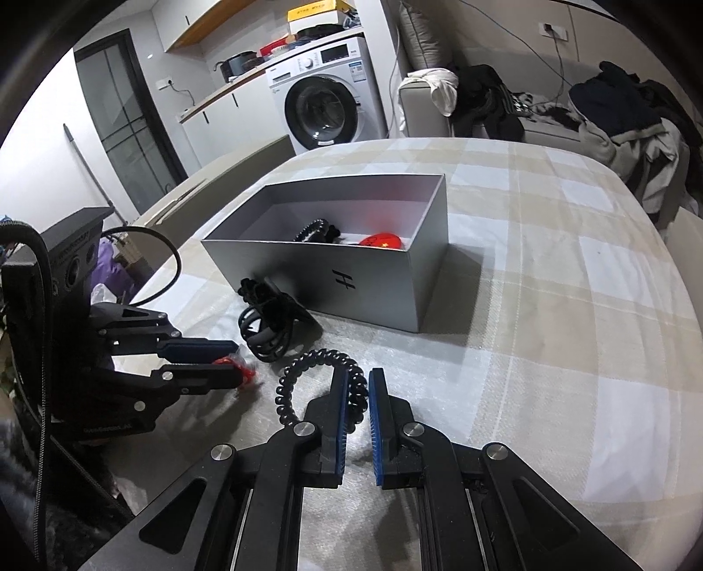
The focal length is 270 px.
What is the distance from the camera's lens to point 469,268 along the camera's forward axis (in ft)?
0.646

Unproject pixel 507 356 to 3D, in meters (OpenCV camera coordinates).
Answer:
(0.088, 0.031, 0.143)

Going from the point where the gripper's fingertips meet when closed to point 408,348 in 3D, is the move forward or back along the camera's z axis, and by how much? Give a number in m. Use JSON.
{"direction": "forward", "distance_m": 0.035}

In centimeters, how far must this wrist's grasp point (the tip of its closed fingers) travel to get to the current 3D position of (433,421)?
4.6

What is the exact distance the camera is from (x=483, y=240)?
216mm

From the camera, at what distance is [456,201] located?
0.268 metres

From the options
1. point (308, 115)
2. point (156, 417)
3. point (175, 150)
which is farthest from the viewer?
point (175, 150)

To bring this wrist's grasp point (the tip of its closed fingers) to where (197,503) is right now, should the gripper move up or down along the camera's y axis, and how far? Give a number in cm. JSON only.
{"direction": "down", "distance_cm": 1.8}

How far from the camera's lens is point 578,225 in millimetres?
201

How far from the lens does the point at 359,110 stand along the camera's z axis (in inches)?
42.97

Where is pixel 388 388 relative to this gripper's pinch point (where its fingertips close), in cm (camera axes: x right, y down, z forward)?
(1.6, 1.2, 2.0)

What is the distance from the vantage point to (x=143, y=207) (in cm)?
163.5

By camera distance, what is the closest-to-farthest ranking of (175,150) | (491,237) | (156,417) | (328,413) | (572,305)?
(328,413)
(156,417)
(572,305)
(491,237)
(175,150)

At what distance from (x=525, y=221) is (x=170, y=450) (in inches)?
14.46

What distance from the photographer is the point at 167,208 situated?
0.438 m

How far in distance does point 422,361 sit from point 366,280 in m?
0.058

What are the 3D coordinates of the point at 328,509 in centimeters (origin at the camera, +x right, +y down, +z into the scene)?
(-1.6, 10.4, 10.8)

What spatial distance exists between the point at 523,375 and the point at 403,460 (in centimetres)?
10.1

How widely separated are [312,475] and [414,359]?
0.104 metres

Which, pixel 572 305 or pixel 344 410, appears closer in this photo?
pixel 344 410

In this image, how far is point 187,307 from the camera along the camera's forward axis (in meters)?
0.256

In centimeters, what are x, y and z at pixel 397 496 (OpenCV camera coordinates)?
(1.9, 9.4, 10.7)

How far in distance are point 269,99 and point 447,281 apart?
177.9cm

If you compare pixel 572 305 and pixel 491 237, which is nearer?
pixel 572 305

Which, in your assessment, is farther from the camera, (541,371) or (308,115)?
(308,115)

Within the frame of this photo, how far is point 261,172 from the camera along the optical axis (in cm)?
57.5

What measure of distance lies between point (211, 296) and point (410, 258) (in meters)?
0.222
